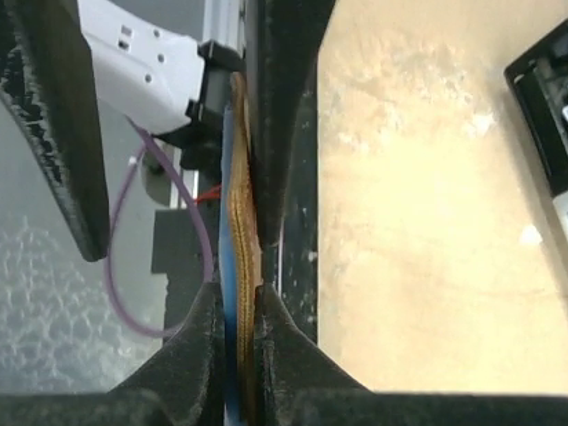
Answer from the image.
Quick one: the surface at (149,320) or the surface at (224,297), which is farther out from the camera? surface at (149,320)
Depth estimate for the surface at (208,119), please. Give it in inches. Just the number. 15.7
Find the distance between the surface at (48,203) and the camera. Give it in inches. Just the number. 23.1
